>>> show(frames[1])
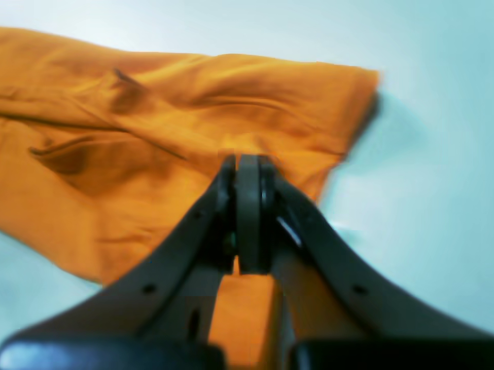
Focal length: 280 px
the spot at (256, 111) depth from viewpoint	21.0 centimeters
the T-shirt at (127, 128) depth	21.5 centimeters
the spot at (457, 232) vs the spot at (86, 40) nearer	the spot at (457, 232)
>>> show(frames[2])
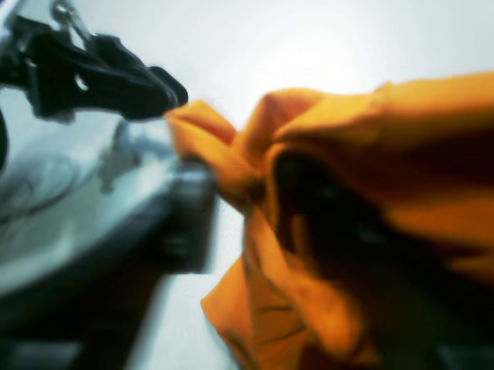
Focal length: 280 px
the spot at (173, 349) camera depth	19.8 centimeters
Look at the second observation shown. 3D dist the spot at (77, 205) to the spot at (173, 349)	16.8 centimeters
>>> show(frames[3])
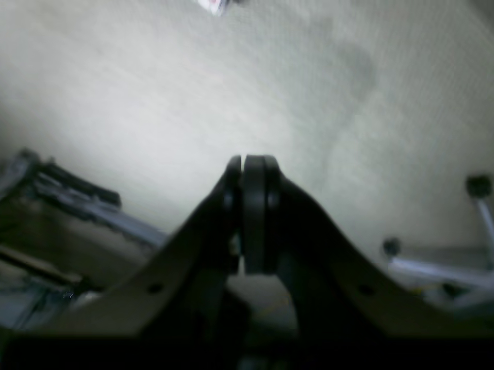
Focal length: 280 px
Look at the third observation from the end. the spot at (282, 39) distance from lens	23.0 centimeters
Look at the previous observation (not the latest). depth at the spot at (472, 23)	25.6 centimeters
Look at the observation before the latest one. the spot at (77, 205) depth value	27.8 centimeters
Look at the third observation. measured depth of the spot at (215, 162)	28.6 centimeters
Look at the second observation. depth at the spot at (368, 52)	27.2 centimeters
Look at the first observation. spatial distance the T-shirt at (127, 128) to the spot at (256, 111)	9.9 centimeters
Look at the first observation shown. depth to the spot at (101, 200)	21.8 centimeters
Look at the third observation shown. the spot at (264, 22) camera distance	19.7 centimeters
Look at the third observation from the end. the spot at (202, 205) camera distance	8.9 centimeters
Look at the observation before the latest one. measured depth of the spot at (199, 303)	20.8 centimeters
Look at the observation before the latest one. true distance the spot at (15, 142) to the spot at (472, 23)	50.7 centimeters
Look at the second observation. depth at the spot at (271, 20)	32.8 centimeters
